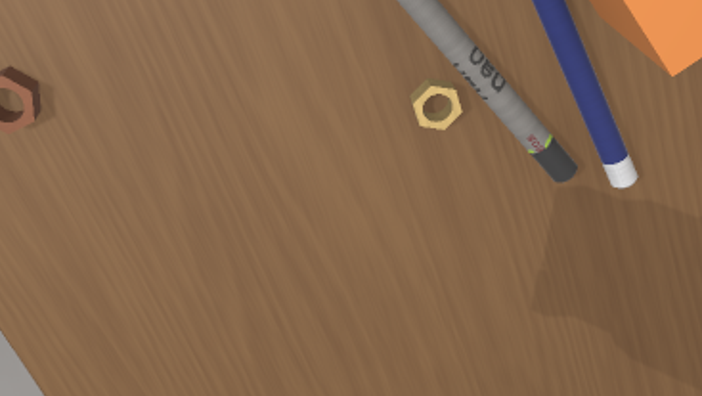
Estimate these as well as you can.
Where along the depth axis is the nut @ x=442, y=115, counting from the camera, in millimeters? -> 255
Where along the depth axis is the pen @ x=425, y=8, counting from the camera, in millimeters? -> 234
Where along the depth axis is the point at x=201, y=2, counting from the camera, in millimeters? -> 236
